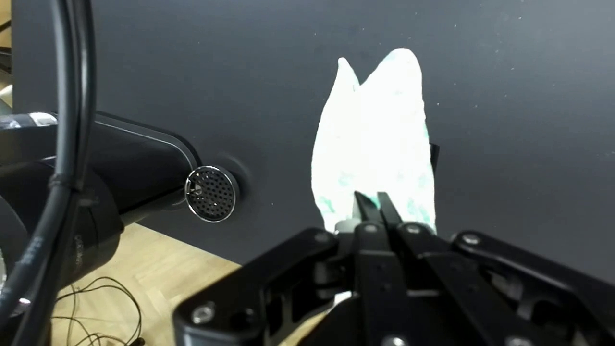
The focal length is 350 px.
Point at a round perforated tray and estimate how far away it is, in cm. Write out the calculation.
Location: (211, 194)
Opposite edges: (184, 186), (236, 201)
Span in pixels = √((236 − 184)² + (201 − 186)²) = 54 px
Actual span ≈ 8.9 cm
Distance from the camera = focal length × actual span / span in pixels = 350 × 8.9 / 54 = 57.7 cm
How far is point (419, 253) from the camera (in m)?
0.111
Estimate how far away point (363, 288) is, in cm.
8.9
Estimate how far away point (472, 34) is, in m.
0.429
